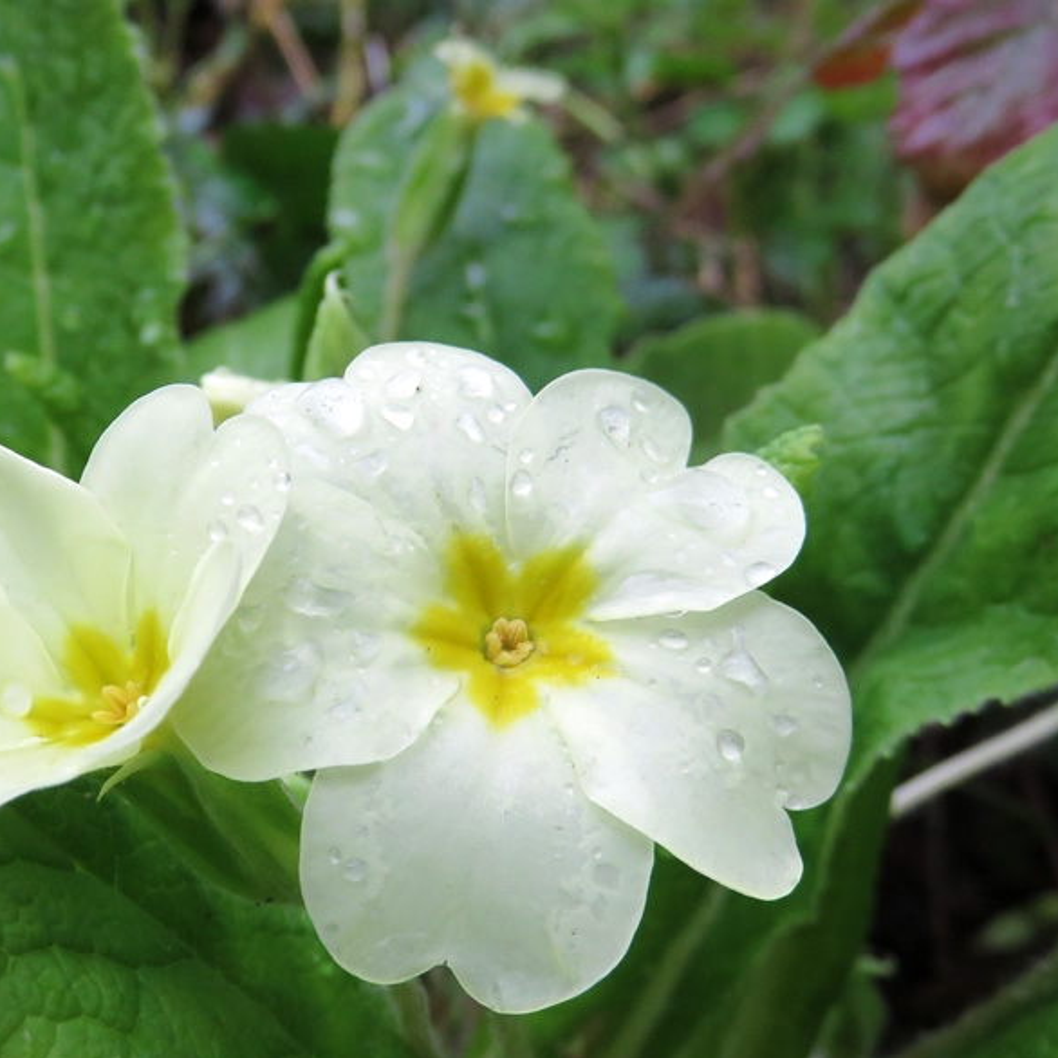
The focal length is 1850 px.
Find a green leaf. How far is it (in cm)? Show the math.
Location: (486, 244)
Opposite edges: (352, 125), (609, 360)
Apparent size = √((609 − 352)² + (360 − 125)²) = 348 px
Actual size ≈ 3.0 cm
Distance from the camera = focal length × actual size ÷ apparent size = 1850 × 3.0 ÷ 348 = 15.9 cm
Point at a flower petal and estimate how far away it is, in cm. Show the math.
Location: (473, 867)
Opposite edges: (304, 827), (643, 900)
Apparent size = √((643 − 304)² + (900 − 827)²) = 347 px
Actual size ≈ 1.5 cm
Distance from the camera = focal length × actual size ÷ apparent size = 1850 × 1.5 ÷ 347 = 8.0 cm
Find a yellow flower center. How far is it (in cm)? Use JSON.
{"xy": [513, 625], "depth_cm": 8.8}
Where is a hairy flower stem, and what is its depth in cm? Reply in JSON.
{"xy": [1033, 732], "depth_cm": 13.2}
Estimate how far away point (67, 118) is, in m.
0.144
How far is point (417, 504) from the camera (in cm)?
8.5
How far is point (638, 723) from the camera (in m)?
0.081
